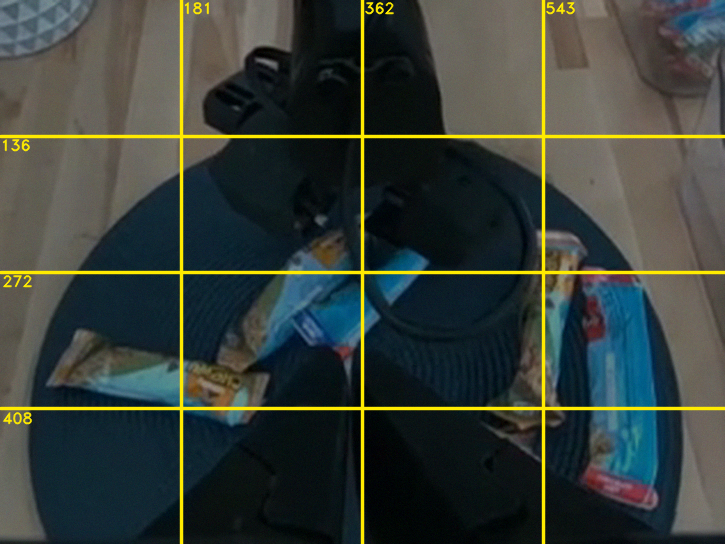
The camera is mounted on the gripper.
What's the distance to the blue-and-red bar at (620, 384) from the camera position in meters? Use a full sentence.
Looking through the camera, the blue-and-red bar at (620, 384) is about 0.417 m away.
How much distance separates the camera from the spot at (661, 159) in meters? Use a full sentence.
From the lens, the spot at (661, 159) is about 0.522 m away.
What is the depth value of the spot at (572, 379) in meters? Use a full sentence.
The camera is separated from the spot at (572, 379) by 0.438 m.
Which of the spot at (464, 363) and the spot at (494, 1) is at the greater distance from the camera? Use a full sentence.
Of the spot at (464, 363) and the spot at (494, 1), the more distant from the viewpoint is the spot at (494, 1).
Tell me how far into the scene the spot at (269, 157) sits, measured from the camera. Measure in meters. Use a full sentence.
The camera is separated from the spot at (269, 157) by 0.359 m.
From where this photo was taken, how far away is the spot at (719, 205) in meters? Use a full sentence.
The z-distance from the camera to the spot at (719, 205) is 0.502 m.
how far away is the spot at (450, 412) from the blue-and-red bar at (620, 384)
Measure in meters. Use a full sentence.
As the crow flies, the blue-and-red bar at (620, 384) to the spot at (450, 412) is 0.359 m.
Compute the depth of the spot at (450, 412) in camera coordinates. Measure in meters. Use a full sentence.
In this image, the depth of the spot at (450, 412) is roughly 0.085 m.
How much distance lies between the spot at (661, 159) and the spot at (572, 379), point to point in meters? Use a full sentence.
The spot at (572, 379) lies at a distance from the spot at (661, 159) of about 0.181 m.
